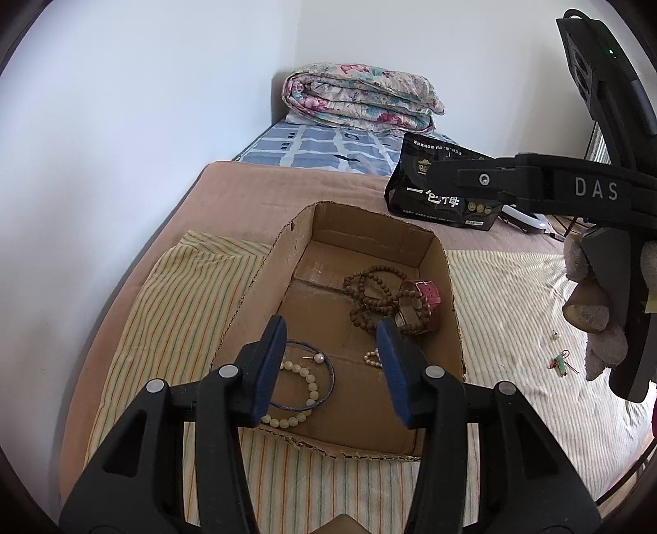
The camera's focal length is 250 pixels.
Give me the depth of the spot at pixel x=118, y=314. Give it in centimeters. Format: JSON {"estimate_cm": 21.1}
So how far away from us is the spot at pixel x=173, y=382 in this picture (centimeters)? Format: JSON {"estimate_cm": 17.6}
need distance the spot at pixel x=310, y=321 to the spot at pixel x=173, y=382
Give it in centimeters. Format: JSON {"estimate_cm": 14.9}
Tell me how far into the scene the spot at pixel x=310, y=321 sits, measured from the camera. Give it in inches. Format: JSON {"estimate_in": 9.7}
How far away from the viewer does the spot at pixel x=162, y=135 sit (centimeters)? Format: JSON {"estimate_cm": 30.5}
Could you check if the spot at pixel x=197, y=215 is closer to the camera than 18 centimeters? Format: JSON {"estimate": false}
